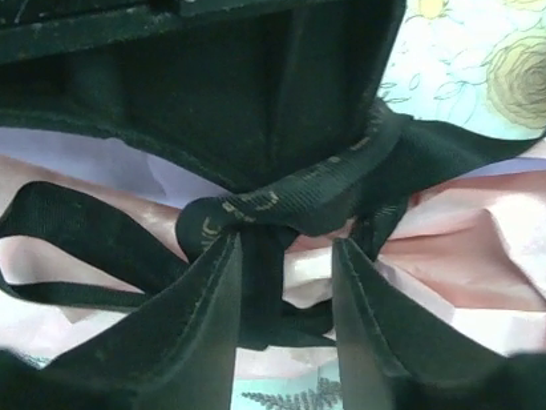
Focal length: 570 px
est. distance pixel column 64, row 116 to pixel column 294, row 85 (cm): 4.9
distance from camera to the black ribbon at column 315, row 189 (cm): 13.8
